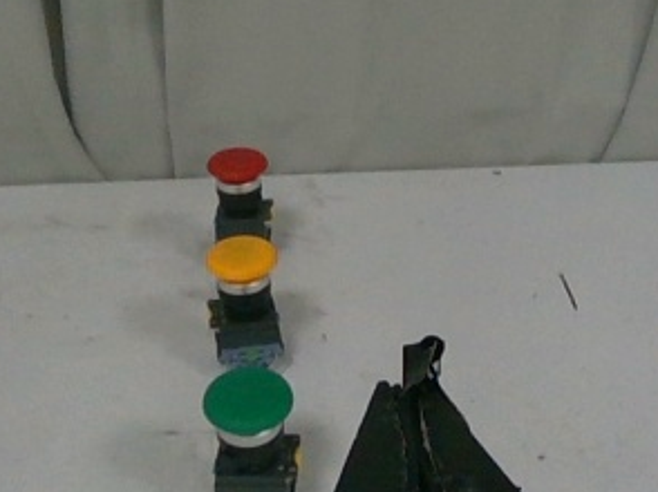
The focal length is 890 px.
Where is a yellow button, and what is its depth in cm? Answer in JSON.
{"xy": [242, 260], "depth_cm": 47.1}
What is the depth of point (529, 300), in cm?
56.1
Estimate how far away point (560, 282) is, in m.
0.576
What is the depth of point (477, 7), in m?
0.616
